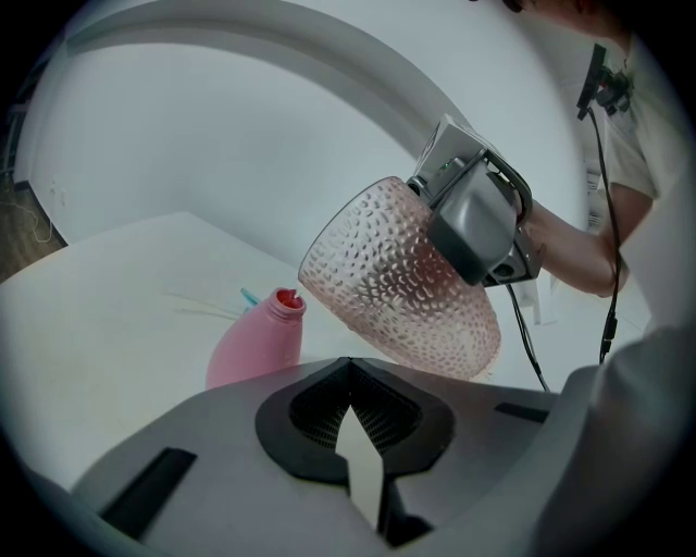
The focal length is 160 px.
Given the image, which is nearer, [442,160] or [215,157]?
[442,160]

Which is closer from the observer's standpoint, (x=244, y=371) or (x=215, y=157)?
(x=244, y=371)

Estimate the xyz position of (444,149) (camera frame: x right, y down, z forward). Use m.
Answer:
(0.074, -0.101, 0.099)

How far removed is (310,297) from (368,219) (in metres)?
0.398

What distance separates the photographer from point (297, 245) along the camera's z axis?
0.548m

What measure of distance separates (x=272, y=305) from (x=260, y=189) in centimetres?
51.4

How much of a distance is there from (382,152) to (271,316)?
61.1 centimetres

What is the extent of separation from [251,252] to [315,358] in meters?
0.359

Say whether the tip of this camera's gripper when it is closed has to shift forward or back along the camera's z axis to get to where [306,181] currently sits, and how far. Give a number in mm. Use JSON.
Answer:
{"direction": "forward", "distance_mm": 361}

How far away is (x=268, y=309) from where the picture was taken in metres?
0.104

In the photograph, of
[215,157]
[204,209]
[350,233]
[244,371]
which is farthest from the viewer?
[204,209]

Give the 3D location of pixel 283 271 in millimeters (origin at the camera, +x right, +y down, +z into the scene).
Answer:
(-197, -21, 469)

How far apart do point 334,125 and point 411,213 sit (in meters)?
0.582

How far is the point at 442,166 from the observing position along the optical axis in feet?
0.366

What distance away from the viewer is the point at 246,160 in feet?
1.319

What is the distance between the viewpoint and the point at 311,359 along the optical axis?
26.1 cm

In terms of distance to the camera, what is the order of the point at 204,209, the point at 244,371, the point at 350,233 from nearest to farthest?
the point at 350,233 < the point at 244,371 < the point at 204,209

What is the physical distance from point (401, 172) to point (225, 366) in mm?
674

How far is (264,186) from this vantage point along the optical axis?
45.0 cm

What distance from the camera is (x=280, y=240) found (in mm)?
530

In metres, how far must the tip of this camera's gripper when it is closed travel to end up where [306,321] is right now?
0.256

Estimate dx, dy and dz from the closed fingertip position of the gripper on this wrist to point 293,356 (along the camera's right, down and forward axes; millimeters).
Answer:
(-51, 6, 4)

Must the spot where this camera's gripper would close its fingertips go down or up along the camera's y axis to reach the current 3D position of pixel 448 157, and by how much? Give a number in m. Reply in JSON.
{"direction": "up", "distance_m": 0.150}

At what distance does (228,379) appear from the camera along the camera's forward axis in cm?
9.8

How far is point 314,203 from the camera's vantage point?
50.6cm

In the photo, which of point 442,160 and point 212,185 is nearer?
point 442,160

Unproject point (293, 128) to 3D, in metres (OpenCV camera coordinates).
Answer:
(-0.175, -0.467, 0.393)
